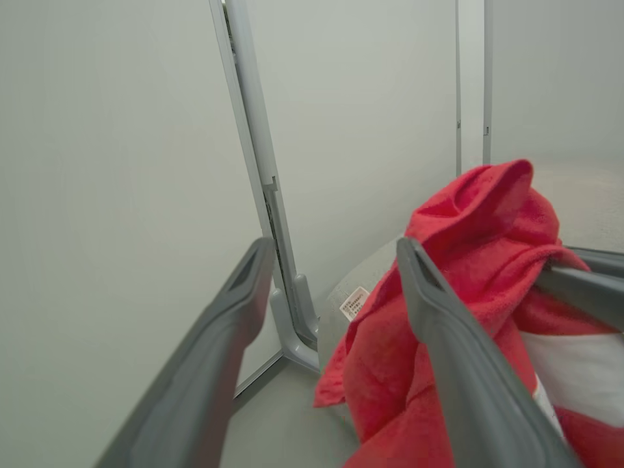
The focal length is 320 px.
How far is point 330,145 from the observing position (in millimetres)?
819

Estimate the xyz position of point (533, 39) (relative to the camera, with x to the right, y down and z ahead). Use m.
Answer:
(0.709, -0.626, 0.917)

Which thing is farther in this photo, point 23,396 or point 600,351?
point 23,396

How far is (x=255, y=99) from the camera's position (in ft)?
2.145

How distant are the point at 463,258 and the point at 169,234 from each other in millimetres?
550

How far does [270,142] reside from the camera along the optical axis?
699mm

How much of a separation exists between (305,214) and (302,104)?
0.262m

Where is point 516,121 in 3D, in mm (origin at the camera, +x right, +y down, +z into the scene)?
(714, -396, 1027)

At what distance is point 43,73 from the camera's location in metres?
0.433

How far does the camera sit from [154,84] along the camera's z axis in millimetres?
525

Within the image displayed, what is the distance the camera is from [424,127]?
1.133 metres

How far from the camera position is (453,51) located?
1.182 meters

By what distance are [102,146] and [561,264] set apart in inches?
22.63

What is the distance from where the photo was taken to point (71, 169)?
475mm

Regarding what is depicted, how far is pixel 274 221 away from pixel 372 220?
1.248ft

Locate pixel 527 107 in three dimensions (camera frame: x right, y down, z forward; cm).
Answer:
(73.1, -43.1, 99.0)

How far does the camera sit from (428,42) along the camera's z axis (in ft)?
3.452

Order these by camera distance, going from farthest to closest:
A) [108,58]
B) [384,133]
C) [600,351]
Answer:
1. [384,133]
2. [108,58]
3. [600,351]

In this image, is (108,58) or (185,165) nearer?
(108,58)

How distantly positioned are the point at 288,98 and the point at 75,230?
18.40 inches

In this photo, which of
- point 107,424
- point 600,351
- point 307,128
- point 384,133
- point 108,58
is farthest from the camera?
point 384,133

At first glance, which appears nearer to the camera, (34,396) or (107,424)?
(34,396)

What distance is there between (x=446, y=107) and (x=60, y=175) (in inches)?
49.06
